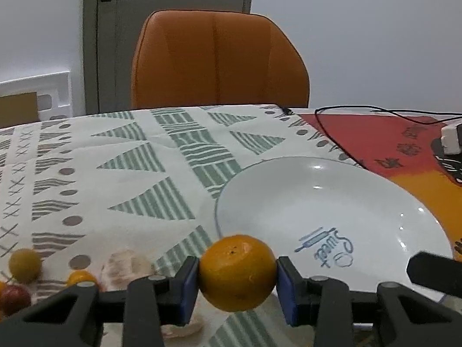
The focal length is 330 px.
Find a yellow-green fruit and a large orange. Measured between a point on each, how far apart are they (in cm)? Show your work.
Yellow-green fruit: at (25, 262), depth ~ 19.9 cm
Large orange: at (236, 268), depth ~ 13.2 cm
Offset across the image ~ 16.0 cm
Depth offset = 19.9 - 13.2 = 6.7 cm
Distance = sqrt(offset across the image**2 + depth offset**2) = sqrt(16.0**2 + 6.7**2) = 17.3 cm
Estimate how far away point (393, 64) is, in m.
0.882
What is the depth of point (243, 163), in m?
0.386
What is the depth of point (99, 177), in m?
0.326
